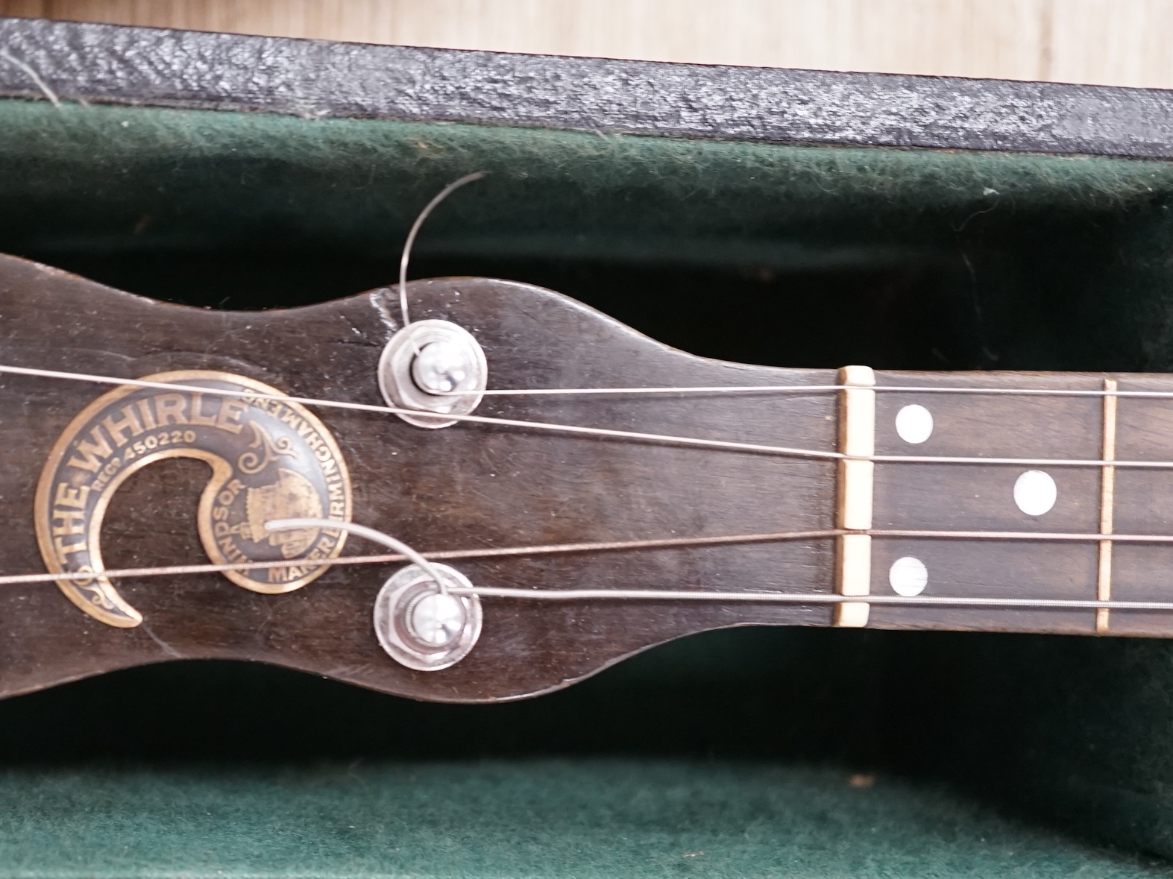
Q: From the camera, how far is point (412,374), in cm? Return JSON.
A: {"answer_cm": 22.0}
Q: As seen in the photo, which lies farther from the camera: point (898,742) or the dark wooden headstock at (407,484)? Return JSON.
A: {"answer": "point (898,742)"}
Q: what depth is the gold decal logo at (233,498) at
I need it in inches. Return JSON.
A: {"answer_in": 8.6}
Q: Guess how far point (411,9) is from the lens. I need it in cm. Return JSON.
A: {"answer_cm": 28.9}
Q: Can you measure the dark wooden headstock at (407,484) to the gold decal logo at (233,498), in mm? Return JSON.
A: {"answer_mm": 22}
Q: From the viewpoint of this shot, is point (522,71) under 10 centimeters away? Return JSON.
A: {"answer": false}
